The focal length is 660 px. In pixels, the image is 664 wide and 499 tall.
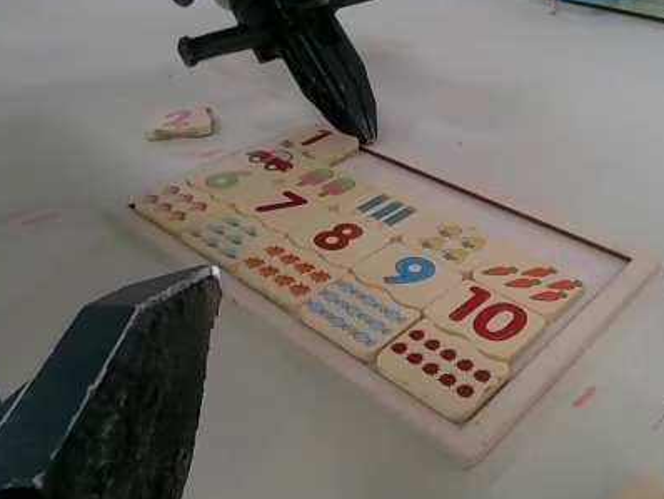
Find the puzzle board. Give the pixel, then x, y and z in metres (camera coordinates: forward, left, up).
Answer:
(382,297), at (0.234, -0.018, -0.017)

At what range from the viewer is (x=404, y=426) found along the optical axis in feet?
0.628

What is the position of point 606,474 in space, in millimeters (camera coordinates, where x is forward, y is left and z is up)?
(174, -75, -62)

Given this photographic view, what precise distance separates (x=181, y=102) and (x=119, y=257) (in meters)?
0.164

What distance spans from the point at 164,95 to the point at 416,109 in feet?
0.517

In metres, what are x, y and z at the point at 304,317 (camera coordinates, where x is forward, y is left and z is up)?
(0.228, 0.009, -0.024)

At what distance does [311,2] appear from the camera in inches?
12.96

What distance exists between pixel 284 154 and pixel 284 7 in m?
0.074

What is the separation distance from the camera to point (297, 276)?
0.247 m

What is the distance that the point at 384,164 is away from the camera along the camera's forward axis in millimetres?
325

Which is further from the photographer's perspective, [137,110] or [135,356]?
[137,110]

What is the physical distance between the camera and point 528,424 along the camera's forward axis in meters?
0.189

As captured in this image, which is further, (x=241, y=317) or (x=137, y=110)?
(x=137, y=110)

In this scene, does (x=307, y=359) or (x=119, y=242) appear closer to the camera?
(x=307, y=359)

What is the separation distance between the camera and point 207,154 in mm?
346

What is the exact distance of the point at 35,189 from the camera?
0.322 m

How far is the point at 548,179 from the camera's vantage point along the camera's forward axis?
0.308 m

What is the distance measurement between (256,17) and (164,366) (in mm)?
297
